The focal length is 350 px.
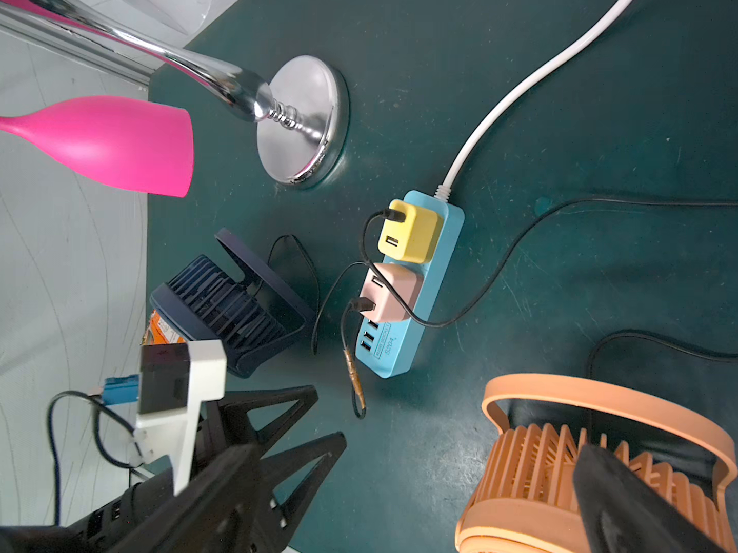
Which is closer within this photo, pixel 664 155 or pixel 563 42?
pixel 664 155

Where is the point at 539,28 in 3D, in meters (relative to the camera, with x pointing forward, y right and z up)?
(0.272, 0.142, 0.192)

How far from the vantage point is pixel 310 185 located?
42.6cm

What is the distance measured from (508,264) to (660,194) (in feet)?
0.365

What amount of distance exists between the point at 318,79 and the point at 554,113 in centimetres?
26.3

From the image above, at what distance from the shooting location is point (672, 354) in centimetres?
20.8

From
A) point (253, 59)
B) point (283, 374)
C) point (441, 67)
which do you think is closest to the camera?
point (441, 67)

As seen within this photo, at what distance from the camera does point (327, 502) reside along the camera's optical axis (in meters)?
0.387

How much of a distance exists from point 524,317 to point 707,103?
0.178 metres

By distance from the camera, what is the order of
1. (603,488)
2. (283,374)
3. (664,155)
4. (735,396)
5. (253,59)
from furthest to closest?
(253,59), (283,374), (664,155), (735,396), (603,488)

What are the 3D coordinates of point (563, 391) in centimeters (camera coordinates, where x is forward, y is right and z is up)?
(16.5, 9.9, -5.4)

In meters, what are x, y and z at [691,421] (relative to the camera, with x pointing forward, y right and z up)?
(0.145, 0.149, -0.063)

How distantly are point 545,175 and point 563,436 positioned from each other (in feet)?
0.597

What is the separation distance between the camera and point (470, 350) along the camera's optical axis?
29.4 cm

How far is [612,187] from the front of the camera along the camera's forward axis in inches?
9.24

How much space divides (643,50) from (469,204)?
0.158 meters

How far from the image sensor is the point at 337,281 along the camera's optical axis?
1.293 feet

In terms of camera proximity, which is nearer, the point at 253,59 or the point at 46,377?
the point at 253,59

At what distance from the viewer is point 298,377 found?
1.401 feet

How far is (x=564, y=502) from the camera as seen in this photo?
15.5 cm

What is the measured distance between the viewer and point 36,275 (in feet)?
2.009

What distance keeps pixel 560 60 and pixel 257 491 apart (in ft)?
1.058

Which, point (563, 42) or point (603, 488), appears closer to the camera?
point (603, 488)
